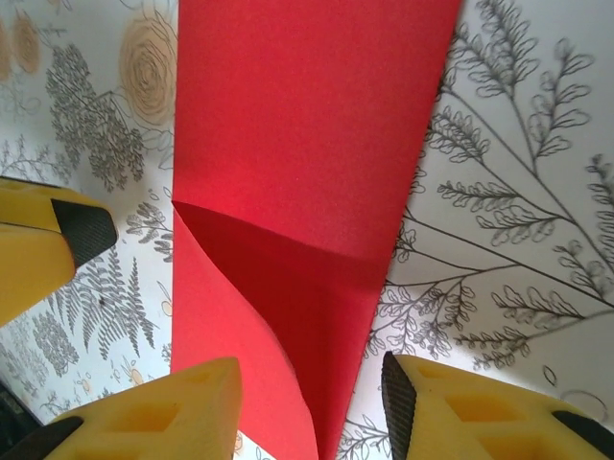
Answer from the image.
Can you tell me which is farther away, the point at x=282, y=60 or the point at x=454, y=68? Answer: The more distant is the point at x=282, y=60.
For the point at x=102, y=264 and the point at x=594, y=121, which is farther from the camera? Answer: The point at x=102, y=264, it's more distant.
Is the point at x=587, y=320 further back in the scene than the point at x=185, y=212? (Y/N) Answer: N
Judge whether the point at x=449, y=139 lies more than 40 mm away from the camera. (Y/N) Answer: Y
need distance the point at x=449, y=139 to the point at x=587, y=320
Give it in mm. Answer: Best guess: 51 mm.
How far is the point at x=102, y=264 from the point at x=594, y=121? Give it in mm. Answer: Best guess: 220 mm.
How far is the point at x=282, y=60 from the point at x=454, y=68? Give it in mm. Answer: My estimate is 50 mm.
